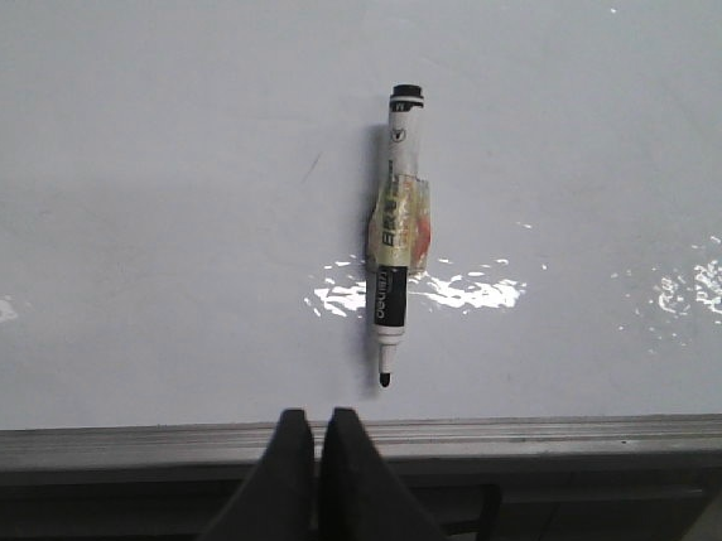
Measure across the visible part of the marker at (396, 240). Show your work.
Actual size: about 13.4 cm
Edges: (384, 386), (410, 85)
Size in pixels = sqrt((410 - 384)^2 + (386 - 85)^2) = 302 px
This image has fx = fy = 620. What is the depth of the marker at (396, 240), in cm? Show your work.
Depth = focal length * actual size / size in pixels = 620 * 13.4 / 302 = 27.5 cm
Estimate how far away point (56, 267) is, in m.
0.29
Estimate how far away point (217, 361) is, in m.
0.30
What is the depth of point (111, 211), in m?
0.29
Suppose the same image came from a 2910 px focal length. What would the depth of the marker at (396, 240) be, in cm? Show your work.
Depth = focal length * actual size / size in pixels = 2910 * 13.4 / 302 = 129.1 cm
